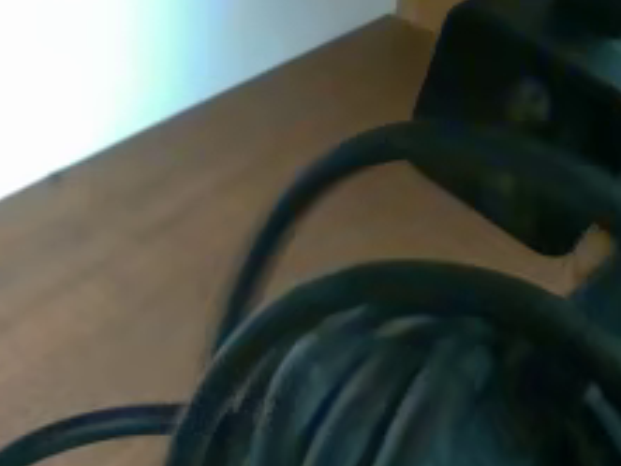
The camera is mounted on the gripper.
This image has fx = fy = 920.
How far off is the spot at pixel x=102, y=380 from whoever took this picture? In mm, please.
It's about 533 millimeters away.
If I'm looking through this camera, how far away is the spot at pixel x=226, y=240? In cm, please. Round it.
65 centimeters, roughly.
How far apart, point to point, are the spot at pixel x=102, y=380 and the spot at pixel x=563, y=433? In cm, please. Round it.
That's roughly 47 centimeters.
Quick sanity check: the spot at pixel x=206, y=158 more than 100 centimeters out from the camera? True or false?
False
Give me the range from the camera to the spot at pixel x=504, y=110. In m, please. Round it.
Roughly 0.17 meters from the viewpoint.
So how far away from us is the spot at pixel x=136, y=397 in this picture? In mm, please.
That's 526 millimeters.
